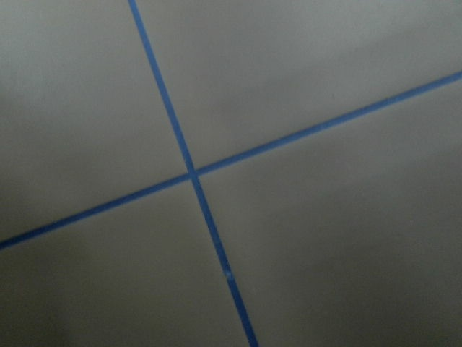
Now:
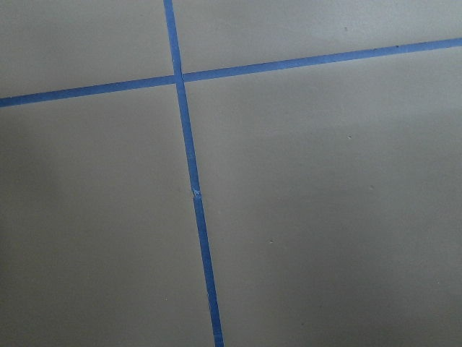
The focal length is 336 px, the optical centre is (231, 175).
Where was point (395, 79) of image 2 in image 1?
[393, 128]
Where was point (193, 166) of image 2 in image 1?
[221, 251]
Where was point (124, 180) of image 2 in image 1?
[161, 276]
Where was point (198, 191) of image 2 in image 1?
[230, 273]
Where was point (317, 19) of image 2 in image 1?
[304, 93]
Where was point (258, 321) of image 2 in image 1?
out of view
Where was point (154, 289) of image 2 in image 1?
out of view
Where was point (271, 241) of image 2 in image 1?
[309, 310]
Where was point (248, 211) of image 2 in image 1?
[281, 284]
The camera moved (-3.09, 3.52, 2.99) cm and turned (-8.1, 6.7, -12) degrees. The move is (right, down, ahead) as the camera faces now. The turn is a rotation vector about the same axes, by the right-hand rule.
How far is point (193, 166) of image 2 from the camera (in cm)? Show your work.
Same point in image 1: (221, 251)
Lens distortion: small
Corrected for the turn = (221, 251) rotated by (8.1, -6.7, 12) degrees = (172, 195)
Shift in y = 195 − 166 = 29 px
Pixels from centre = 195 − 175 = 20 px
Depth = (focal length × move down − pixels from centre × move ahead) ÷ shift = (336 × 3.52 − 20 × 2.99) ÷ 29 = (1182.72 − 59.8) ÷ 29 = 1122.92 ÷ 29 = 38.7 cm
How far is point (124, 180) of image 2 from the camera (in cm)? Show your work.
Same point in image 1: (161, 276)
Lens distortion: small
Corrected for the turn = (161, 276) rotated by (8.1, -6.7, 12) degrees = (107, 208)
Shift in y = 208 − 180 = 28 px
Pixels from centre = 208 − 175 = 33 px
Depth = (focal length × move down − pixels from centre × move ahead) ÷ shift = (336 × 3.52 − 33 × 2.99) ÷ 28 = (1182.72 − 98.67) ÷ 28 = 1084.05 ÷ 28 = 38.7 cm
